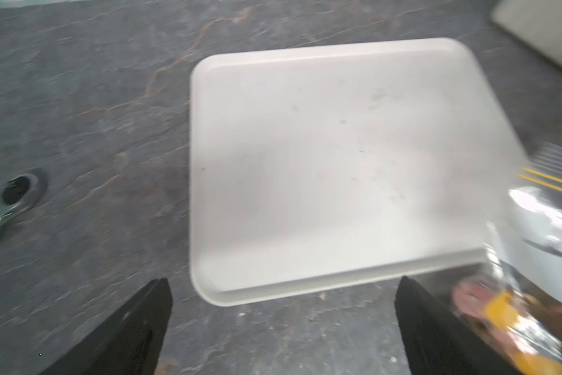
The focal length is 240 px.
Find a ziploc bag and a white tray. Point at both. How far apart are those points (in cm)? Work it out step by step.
Ziploc bag: pixel (543, 302), depth ≈ 18.1 cm
White tray: pixel (358, 157), depth ≈ 28.2 cm
Offset across the image ≈ 14.7 cm
Depth offset = 28.2 - 18.1 = 10.1 cm
Total distance = √(offset across the image² + depth offset²) = √(14.7² + 10.1²) = 17.8 cm
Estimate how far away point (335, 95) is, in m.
0.31
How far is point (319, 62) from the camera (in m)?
0.33
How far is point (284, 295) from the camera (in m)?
0.23
